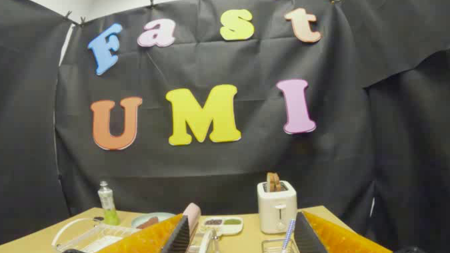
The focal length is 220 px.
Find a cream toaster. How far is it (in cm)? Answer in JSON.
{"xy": [277, 207], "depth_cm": 64.3}
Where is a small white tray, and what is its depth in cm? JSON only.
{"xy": [223, 225], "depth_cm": 73.2}
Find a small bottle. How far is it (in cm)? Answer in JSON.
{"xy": [107, 201], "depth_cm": 68.2}
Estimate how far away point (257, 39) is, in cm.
107.9
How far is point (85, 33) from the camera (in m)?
0.995
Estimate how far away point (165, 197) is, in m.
0.958
